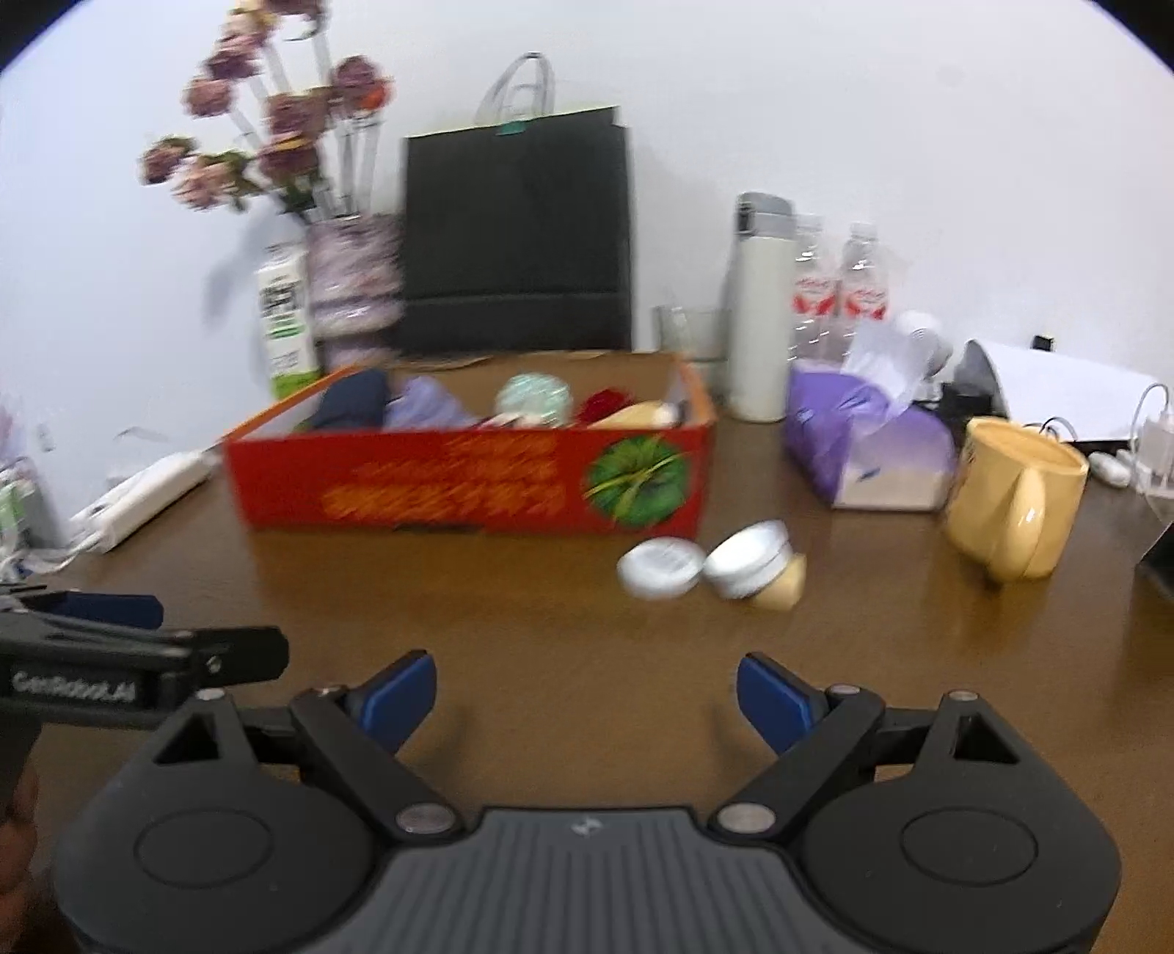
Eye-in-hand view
Along the viewing direction, how far away is the white flask @ (x=760, y=309), in mm?
476 millimetres.
Would the white lid @ (x=657, y=567) make it through a 73 millimetres-wide passage? True or false?
True.
Ranking the milk carton @ (x=287, y=323) and the yellow mug @ (x=1021, y=507) by distance from the camera, which comes out farther?
The milk carton.
What's the depth of the small white-capped jar @ (x=749, y=562) in this frame, in mm?
255 millimetres.
Which is the closer of the two, the red cardboard box @ (x=470, y=492) or the black paper bag @ (x=514, y=235)?
The red cardboard box.
